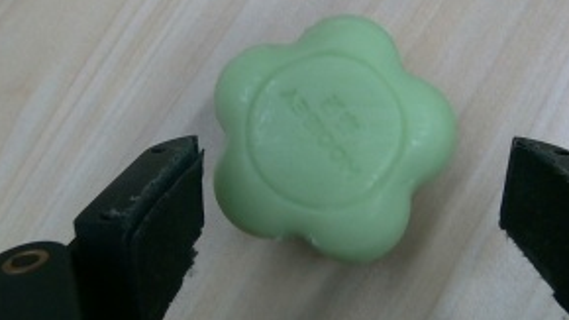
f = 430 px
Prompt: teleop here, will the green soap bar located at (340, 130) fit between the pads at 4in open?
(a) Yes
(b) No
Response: a

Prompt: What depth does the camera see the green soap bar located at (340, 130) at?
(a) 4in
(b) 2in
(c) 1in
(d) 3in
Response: a

